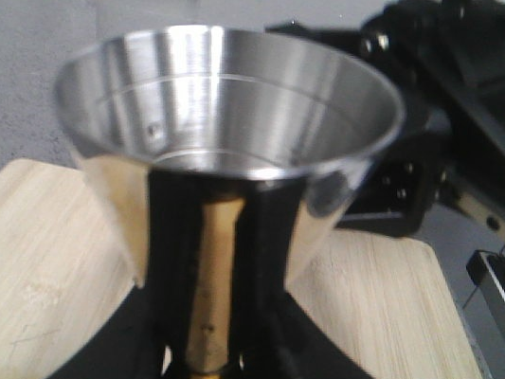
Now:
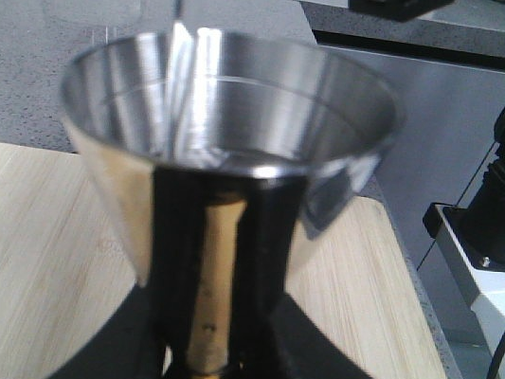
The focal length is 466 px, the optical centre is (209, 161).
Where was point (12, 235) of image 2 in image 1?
[87, 253]
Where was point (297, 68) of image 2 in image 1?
moved
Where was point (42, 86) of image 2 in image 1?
hidden
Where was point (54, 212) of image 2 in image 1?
hidden
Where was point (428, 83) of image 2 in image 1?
hidden
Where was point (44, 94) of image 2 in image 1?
hidden
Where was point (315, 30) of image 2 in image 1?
hidden
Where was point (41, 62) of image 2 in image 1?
hidden
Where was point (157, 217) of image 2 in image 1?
on the gripper
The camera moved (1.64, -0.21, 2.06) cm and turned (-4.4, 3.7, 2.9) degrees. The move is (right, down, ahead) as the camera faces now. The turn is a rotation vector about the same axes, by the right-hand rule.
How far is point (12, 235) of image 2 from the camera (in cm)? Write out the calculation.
Same point in image 1: (87, 253)
Lens distortion: small
Corrected for the turn = (87, 253) rotated by (4.4, -3.7, -2.9) degrees = (60, 225)
Parallax in x = 60 - 12 = 48 px
Pixels from centre = 60 - 209 = -149 px
Depth = (focal length * move right - pixels from centre * move ahead) / parallax = (466 * 1.64 - (-149) * 2.06) / 48 = (764.24 - (-306.94)) / 48 = 1071.18 / 48 = 22.3 cm
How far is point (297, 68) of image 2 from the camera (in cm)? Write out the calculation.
Same point in image 1: it moved, so can't triangulate
Depth ~ 12.0 cm
